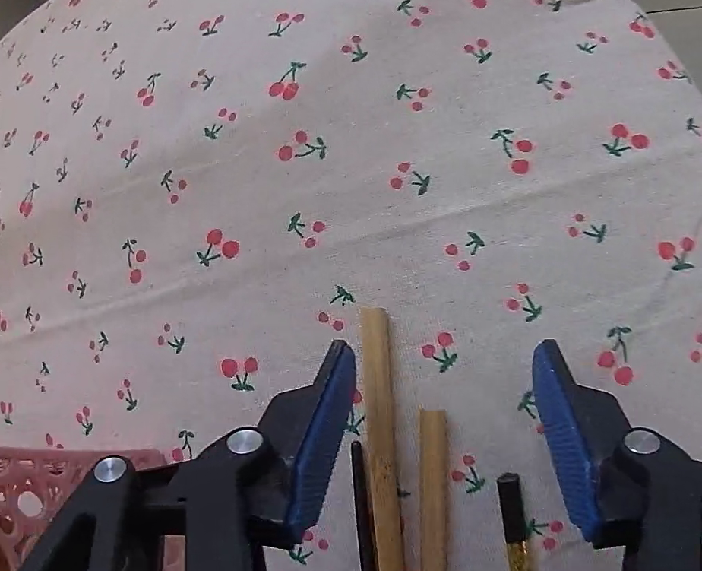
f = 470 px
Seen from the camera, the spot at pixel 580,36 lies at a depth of 15.1 centimeters.
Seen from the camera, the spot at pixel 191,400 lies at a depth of 15.8 centimeters.
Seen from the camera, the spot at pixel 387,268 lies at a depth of 14.9 centimeters.
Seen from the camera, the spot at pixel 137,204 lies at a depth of 17.7 centimeters.
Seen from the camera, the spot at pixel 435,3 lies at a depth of 16.2 centimeters.
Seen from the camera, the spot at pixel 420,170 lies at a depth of 15.2 centimeters.
